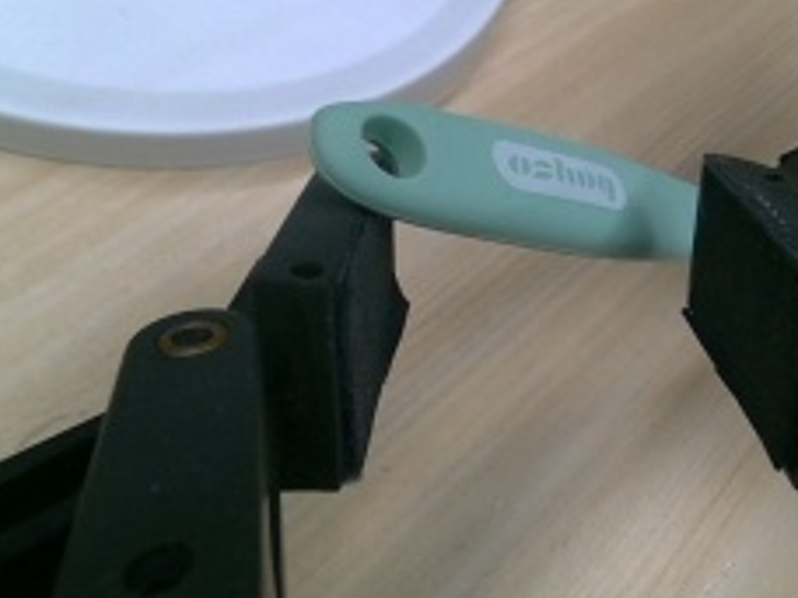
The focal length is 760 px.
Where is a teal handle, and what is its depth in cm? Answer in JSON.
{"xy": [474, 176], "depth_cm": 9.8}
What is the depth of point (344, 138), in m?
0.09
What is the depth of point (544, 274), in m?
0.18
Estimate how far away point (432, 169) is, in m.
0.10
